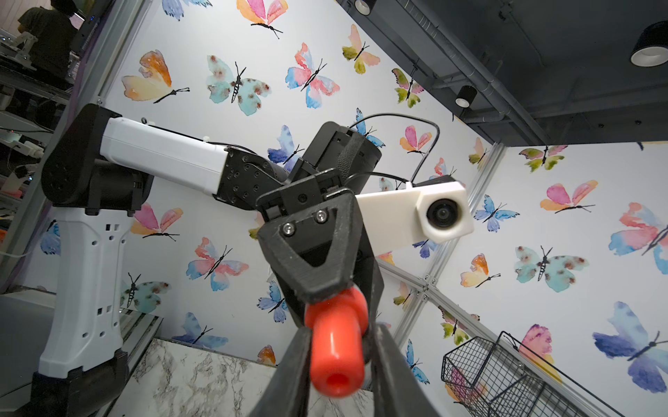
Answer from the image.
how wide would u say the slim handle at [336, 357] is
17 mm

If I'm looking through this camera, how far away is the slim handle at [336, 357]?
71 mm

